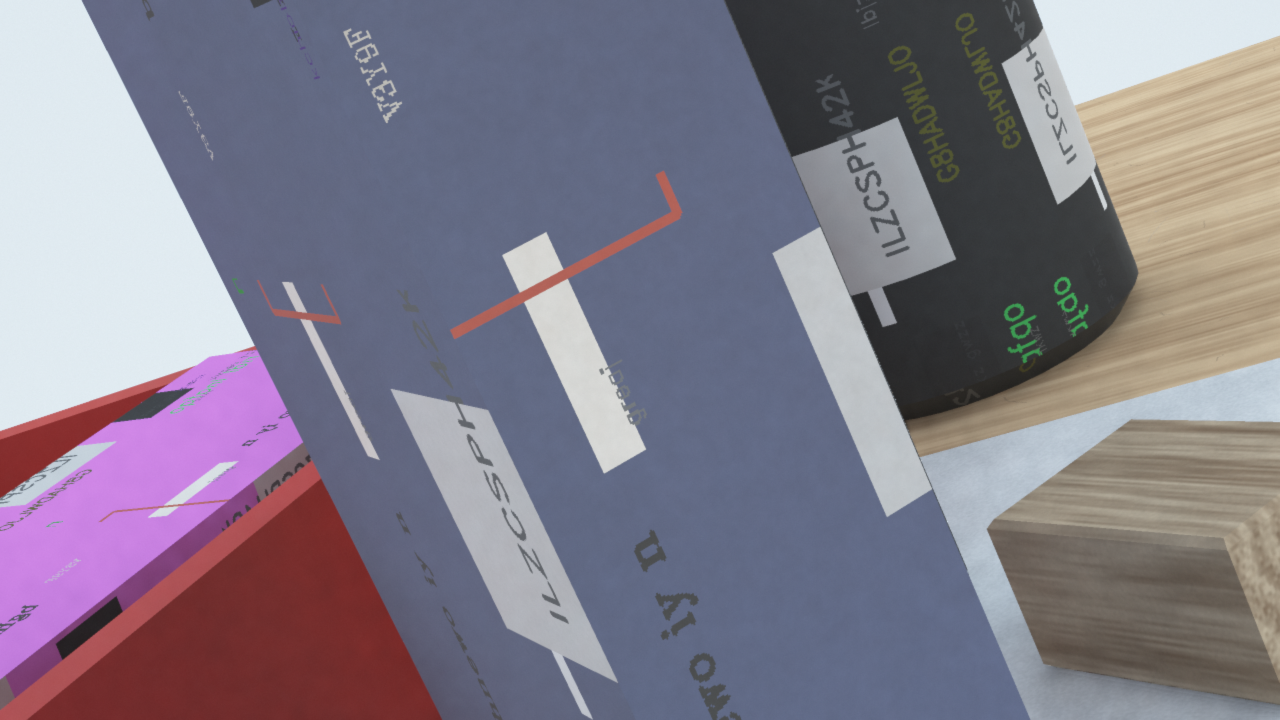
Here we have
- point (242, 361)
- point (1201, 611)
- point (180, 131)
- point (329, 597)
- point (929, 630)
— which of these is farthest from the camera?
point (242, 361)

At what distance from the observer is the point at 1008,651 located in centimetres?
34.7

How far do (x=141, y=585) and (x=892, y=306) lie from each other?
195mm

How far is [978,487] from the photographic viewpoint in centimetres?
42.3

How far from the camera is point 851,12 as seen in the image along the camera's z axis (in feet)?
1.466

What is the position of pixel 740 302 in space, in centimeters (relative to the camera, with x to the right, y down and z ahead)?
(1.0, -0.6, 20.6)

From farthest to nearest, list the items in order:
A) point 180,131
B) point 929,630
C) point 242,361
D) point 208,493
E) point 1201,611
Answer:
point 242,361 > point 208,493 > point 1201,611 > point 180,131 > point 929,630

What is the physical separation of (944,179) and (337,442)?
0.740ft

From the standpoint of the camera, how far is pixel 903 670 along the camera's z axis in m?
0.216

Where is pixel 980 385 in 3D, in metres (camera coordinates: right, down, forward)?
(0.076, 0.006, 0.469)

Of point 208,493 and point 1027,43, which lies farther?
point 1027,43

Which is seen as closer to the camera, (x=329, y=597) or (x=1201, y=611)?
(x=1201, y=611)

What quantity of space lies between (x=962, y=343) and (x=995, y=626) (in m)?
0.118

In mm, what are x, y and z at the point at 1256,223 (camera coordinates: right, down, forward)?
(151, -33, 511)

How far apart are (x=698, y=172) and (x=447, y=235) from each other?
26 millimetres

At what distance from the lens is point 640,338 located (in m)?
0.202

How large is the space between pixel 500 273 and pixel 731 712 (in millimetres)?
50

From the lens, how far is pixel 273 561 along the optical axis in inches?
12.56

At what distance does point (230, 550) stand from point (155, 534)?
0.041 metres

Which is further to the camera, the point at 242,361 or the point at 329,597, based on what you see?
the point at 242,361

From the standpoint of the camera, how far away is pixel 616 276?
0.201 meters

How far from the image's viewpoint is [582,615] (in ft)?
0.663

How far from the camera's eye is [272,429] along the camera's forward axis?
0.387 m
